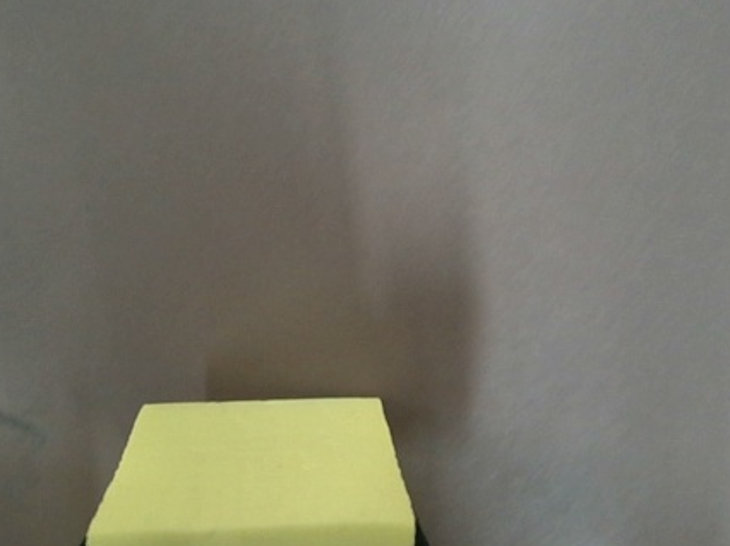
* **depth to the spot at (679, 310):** 17.2 cm
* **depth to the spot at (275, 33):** 16.7 cm
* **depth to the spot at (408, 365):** 17.6 cm
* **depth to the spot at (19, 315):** 17.9 cm
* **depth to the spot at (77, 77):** 17.0 cm
